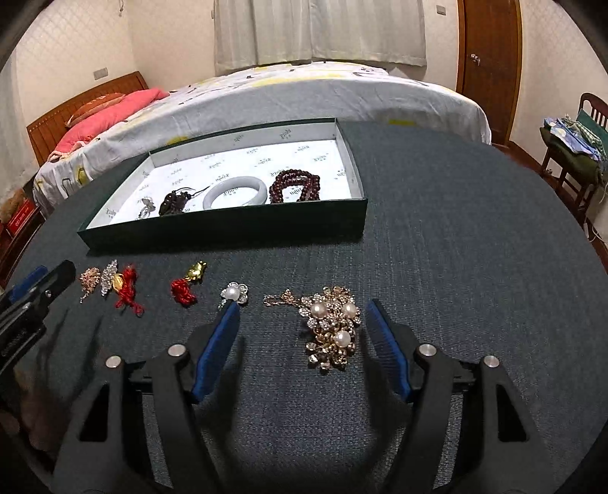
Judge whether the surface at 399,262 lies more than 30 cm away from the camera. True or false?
False.
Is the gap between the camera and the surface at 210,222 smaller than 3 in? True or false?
False.
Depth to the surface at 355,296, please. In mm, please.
Approximately 147 mm.
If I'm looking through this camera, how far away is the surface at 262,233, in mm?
Approximately 183 mm.
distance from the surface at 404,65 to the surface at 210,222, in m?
Approximately 1.998 m.
